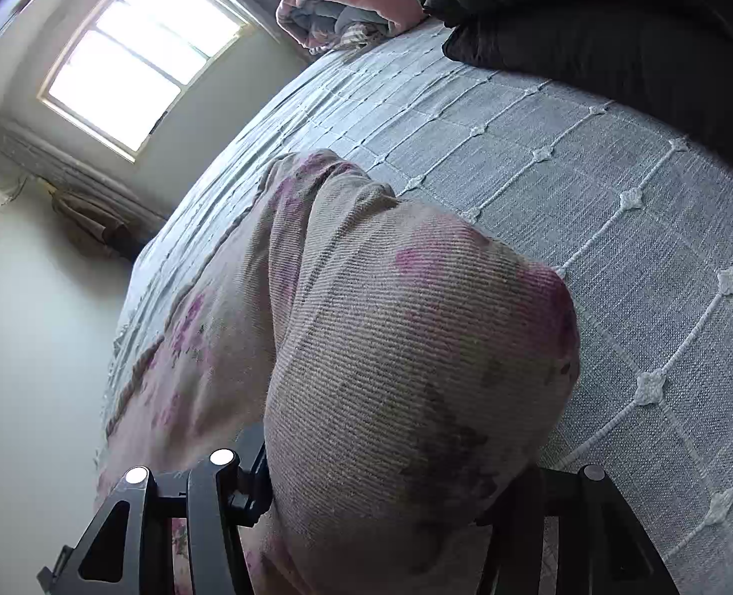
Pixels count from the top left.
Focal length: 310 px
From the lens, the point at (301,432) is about 3 in away.
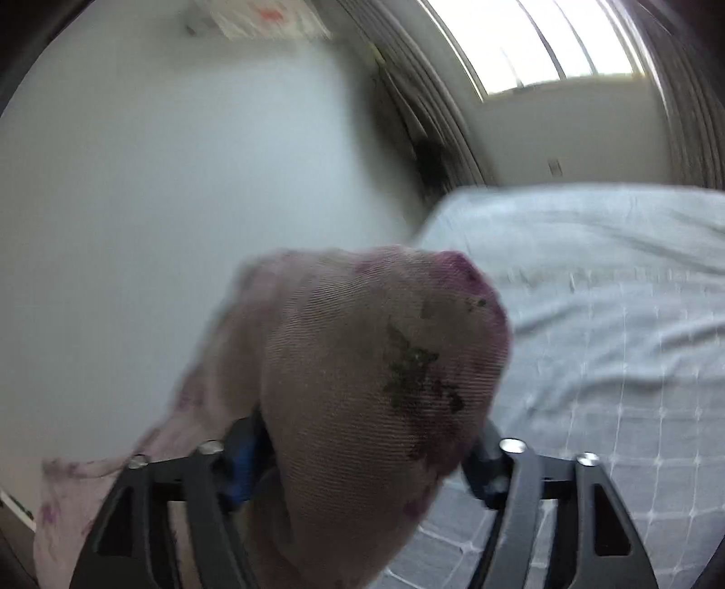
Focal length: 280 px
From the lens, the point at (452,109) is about 60 in away.
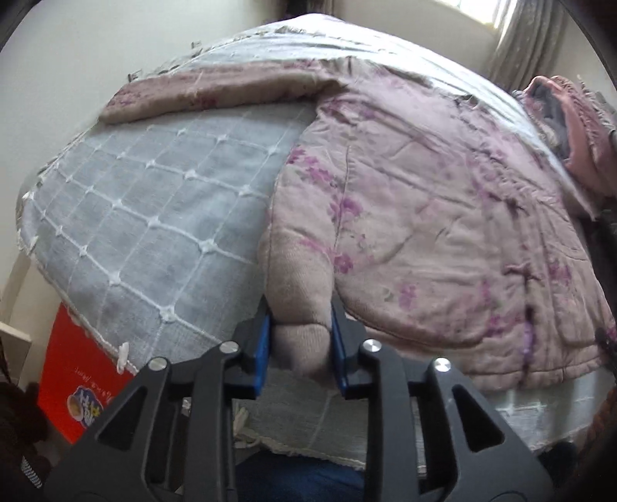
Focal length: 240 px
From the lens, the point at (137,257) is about 8 in away.
